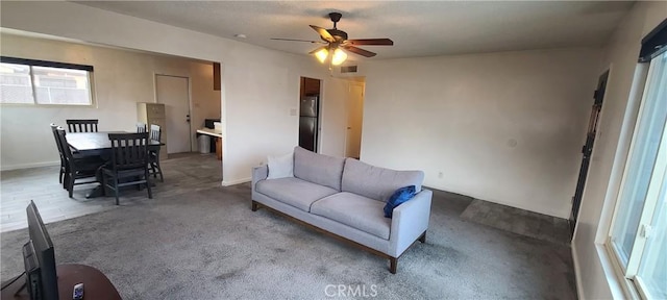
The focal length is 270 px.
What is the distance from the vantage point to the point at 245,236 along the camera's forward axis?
2.92 m

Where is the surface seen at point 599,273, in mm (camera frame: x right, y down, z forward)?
(1743, 808, 1797)

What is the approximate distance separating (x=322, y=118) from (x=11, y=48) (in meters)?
5.62

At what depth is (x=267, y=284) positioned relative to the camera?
2.18 metres

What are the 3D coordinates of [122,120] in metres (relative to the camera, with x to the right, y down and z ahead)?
(-4.66, -0.66, 6.06)

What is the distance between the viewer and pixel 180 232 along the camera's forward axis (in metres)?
2.93

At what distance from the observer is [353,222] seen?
258 centimetres

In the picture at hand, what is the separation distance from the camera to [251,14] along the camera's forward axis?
119 inches

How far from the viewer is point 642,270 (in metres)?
1.49

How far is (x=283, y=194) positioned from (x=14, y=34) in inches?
226

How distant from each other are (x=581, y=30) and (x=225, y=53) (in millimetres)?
4638

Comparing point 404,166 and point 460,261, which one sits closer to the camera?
point 460,261

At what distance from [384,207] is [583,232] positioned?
1904 millimetres

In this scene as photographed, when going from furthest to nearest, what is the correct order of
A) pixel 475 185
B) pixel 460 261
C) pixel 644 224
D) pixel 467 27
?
pixel 475 185, pixel 467 27, pixel 460 261, pixel 644 224

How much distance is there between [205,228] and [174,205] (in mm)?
909

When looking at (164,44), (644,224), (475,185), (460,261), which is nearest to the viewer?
(644,224)

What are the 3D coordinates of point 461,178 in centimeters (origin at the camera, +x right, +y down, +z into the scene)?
(224, 50, 482)

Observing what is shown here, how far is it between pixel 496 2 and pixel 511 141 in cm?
262

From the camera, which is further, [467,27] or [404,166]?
[404,166]

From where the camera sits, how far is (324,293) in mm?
2125

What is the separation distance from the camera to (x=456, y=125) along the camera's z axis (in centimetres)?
478

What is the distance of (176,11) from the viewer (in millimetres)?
3111

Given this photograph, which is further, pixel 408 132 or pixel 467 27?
pixel 408 132
